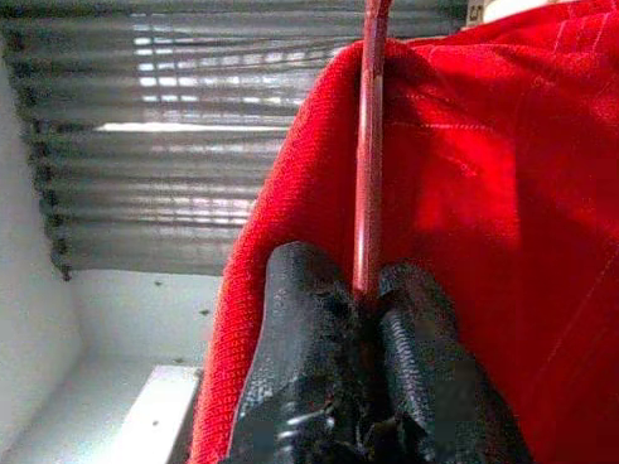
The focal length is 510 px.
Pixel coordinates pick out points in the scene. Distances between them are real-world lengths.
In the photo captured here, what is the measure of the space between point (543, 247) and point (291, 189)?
66 mm

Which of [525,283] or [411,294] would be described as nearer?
[411,294]

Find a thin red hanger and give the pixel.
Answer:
[373,112]

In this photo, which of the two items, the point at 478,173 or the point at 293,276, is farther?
the point at 478,173

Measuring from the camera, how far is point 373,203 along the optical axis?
0.097 m

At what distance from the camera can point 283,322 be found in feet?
0.224

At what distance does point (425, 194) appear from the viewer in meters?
0.120

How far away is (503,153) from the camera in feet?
0.412

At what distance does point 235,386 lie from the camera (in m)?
0.085

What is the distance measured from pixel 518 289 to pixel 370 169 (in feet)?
0.155

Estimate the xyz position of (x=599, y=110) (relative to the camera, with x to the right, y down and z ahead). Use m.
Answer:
(0.079, -0.033, 0.136)

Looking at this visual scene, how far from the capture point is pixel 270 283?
0.275ft

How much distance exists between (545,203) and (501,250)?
0.067 ft

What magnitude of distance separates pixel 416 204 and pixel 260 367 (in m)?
0.068

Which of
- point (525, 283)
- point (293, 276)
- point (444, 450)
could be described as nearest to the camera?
point (444, 450)

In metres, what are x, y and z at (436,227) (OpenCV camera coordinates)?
(0.030, -0.001, 0.119)

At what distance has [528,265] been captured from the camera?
12.1 centimetres

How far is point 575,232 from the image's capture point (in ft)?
0.416
